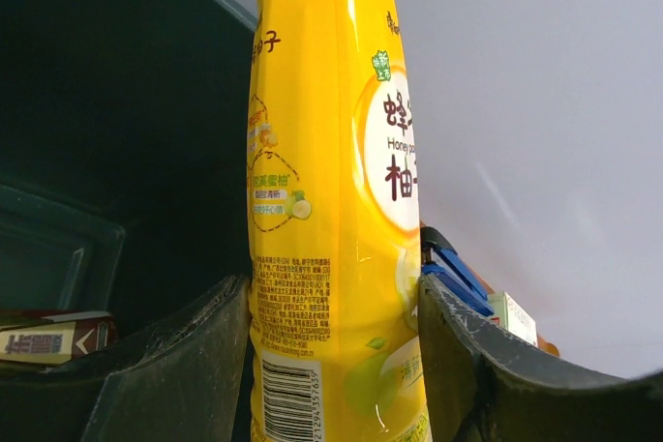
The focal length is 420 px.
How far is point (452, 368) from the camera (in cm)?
9.7
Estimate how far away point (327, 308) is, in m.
0.123
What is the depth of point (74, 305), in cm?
44.0
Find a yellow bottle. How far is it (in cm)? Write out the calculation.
Position in the image: (331, 146)
Opposite edges: (248, 211), (418, 208)
Size in pixels = sqrt((418 - 248)^2 + (211 - 208)^2) = 170 px
True size ≈ 5.4 cm
Distance = focal length * true size / size in pixels = 420 * 5.4 / 170 = 13.3 cm
